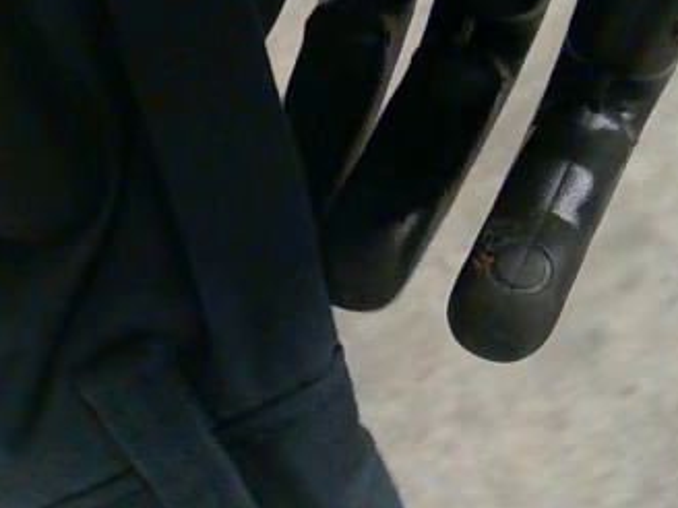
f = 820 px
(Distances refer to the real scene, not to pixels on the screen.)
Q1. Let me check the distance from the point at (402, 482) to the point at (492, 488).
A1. ~7.4 centimetres

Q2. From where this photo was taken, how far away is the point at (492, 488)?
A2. 65.1 centimetres, roughly.

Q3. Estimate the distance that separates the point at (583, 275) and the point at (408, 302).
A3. ~14.0 centimetres

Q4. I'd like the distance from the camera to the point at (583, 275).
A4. Its depth is about 65.4 centimetres.

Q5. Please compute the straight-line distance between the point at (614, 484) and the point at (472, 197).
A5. My estimate is 25.2 centimetres.

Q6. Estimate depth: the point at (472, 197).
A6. About 69.5 centimetres.

